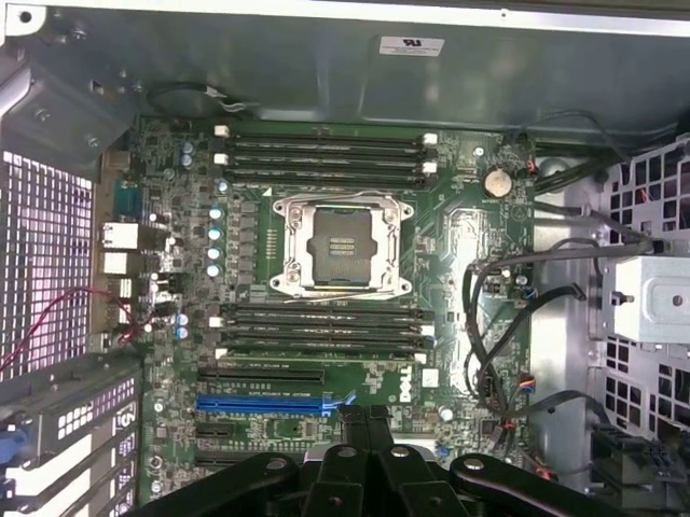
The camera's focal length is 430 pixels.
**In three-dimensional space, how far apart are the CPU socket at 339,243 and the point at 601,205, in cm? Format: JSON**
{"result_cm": 21.5}

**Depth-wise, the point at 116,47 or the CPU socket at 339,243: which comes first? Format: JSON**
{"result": "point at 116,47"}

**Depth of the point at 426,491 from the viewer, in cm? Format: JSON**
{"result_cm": 8.7}

